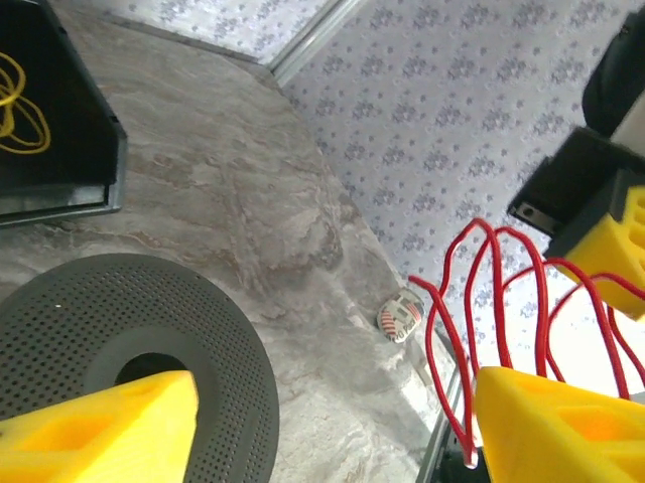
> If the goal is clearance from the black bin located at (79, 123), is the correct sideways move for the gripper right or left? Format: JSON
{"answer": "right"}
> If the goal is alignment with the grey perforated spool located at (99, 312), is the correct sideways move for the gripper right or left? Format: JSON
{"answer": "left"}
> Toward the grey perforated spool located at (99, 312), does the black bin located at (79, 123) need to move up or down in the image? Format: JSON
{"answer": "down"}
